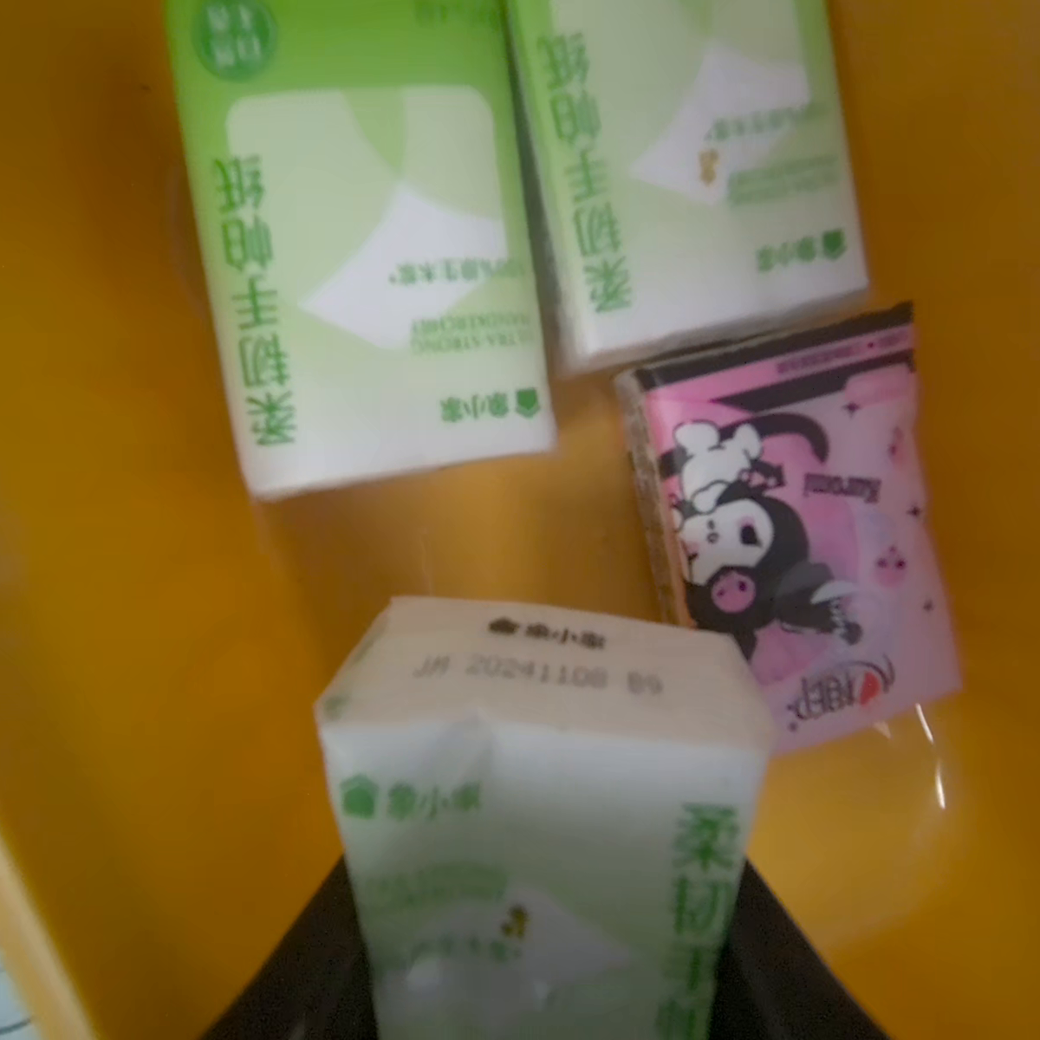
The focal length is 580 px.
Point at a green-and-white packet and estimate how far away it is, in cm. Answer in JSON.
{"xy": [526, 794], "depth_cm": 6.0}
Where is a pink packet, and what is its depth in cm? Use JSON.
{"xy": [796, 541], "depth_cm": 10.5}
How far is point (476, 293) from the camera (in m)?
0.092
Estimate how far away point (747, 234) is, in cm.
9.8
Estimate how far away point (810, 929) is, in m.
0.147
